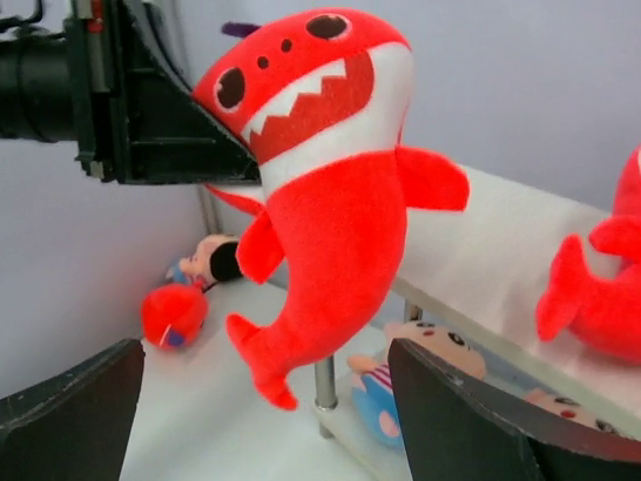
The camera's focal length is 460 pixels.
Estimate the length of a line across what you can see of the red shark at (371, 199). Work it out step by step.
Actual size ≈ 12.4 cm
Endpoints: (255, 216), (467, 186)
Apparent size = sqrt((467 - 255)^2 + (216 - 186)^2) = 214 px
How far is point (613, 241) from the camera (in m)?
0.266
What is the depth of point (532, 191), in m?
0.431
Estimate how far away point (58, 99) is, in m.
0.256
